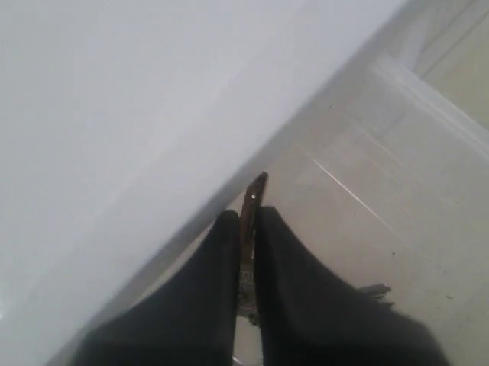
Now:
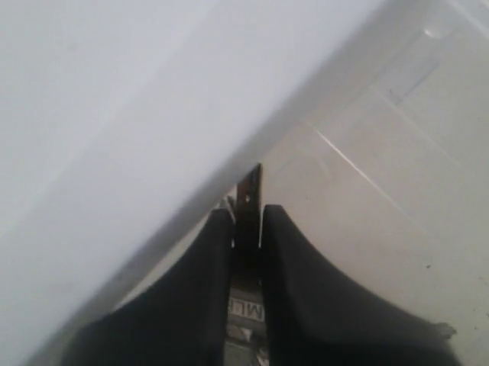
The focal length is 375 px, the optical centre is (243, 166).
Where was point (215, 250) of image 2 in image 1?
[225, 251]
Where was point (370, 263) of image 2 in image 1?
[371, 280]
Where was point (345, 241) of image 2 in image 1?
[348, 260]
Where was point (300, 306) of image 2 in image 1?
on the gripper
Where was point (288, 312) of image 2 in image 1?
on the gripper
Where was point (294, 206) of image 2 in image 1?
[301, 228]
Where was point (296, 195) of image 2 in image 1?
[303, 218]
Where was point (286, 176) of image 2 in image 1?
[295, 201]
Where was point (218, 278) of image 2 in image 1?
on the gripper
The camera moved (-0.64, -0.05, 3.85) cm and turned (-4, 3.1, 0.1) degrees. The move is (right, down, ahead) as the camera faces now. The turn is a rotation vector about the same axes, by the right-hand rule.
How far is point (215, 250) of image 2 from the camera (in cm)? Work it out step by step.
In image 1: (225, 251)
Lens distortion: small
Without the rotation = (225, 251) rotated by (4, -3.1, -0.1) degrees = (205, 224)
Shift in y = 224 - 250 = -26 px
Pixels from centre = 224 - 166 = 58 px
Depth = (focal length · move down - pixels from centre · move ahead) / shift = (375 · (-0.05) - 58 · 3.85) / (-26) = (-18.75 - 223.3) / (-26) = -242.05 / (-26) = 9.3 cm
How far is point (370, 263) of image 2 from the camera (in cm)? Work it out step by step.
In image 1: (371, 280)
Lens distortion: small
Without the rotation = (371, 280) rotated by (4, -3.1, -0.1) degrees = (347, 250)
Shift in x = 347 - 370 = -23 px
Pixels from centre = 347 - 243 = 104 px
Depth = (focal length · move right - pixels from centre · move ahead) / shift = (375 · (-0.64) - 104 · 3.85) / (-23) = (-240 - 400.4) / (-23) = -640.4 / (-23) = 27.8 cm
